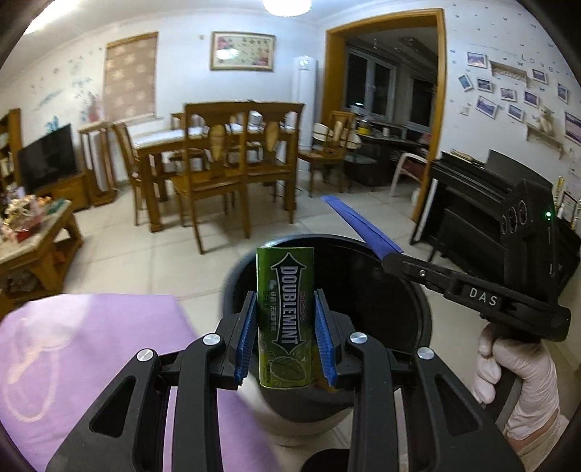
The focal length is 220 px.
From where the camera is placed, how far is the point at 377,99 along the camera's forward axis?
3.614 metres

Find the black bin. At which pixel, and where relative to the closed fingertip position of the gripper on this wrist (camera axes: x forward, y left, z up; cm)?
(417,312), offset (12.4, -17.5, -5.8)

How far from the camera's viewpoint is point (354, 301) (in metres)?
0.389

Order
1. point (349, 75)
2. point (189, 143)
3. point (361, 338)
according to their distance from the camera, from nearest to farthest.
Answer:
point (361, 338), point (189, 143), point (349, 75)

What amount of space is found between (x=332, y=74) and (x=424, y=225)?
2.796 metres

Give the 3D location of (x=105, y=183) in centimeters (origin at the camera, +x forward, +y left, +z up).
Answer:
(221.0, 242.3, 80.1)

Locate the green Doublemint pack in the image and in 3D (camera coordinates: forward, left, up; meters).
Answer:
(284, 315), at (0.113, 0.001, -0.038)

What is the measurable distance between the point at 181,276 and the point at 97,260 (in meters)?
0.830

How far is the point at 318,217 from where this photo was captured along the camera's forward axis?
2.026 meters

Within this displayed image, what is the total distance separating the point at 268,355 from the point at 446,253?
1.964m

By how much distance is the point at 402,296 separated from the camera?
30.0 centimetres

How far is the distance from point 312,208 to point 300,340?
2.125 m

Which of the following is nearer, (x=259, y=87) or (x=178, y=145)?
(x=178, y=145)

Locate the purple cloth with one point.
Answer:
(90, 338)

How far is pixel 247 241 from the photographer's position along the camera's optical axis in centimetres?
163.1

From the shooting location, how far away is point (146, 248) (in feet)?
4.821

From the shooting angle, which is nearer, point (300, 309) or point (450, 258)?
point (300, 309)

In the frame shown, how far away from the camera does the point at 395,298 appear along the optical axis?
31.4cm

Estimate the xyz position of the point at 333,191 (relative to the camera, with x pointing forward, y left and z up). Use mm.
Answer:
(2625, -572, 629)

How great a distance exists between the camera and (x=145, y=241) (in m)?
1.538
